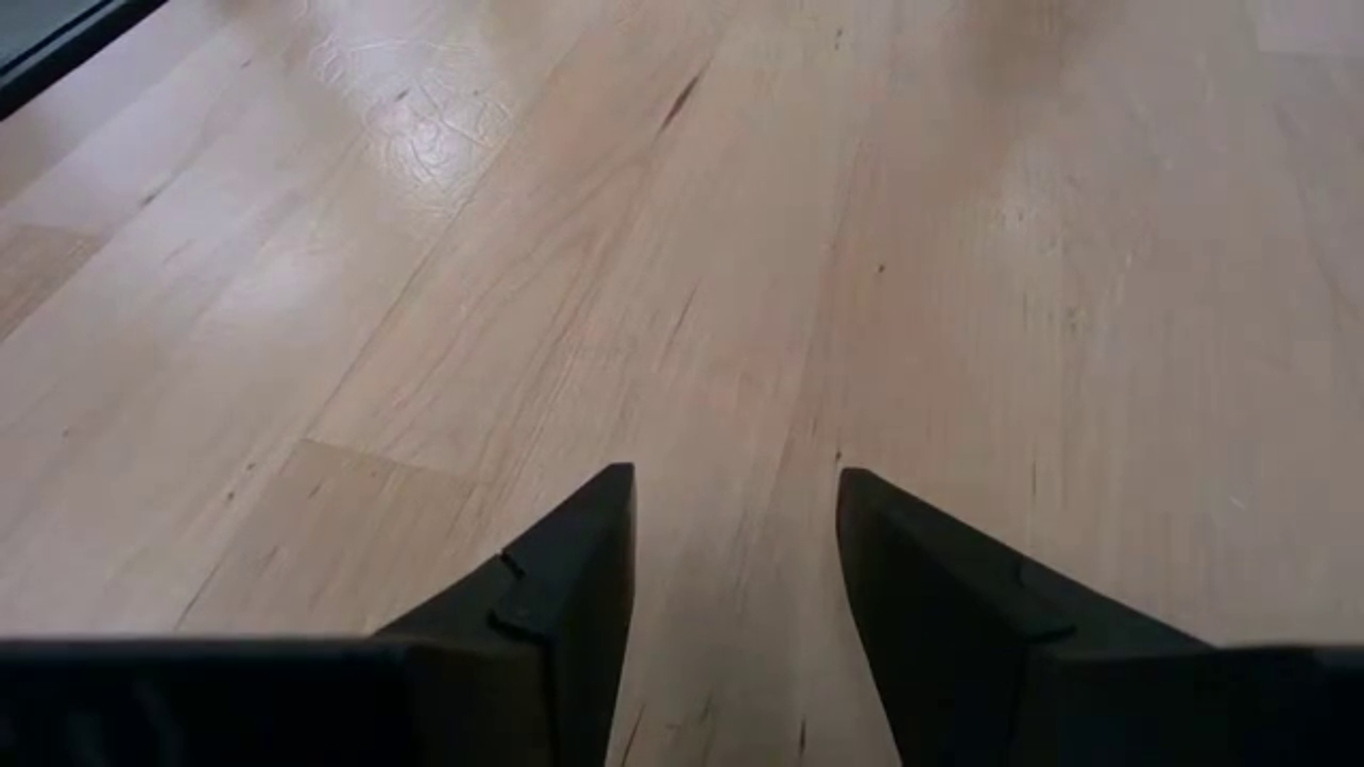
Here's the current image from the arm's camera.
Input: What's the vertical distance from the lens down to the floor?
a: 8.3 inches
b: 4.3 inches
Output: b
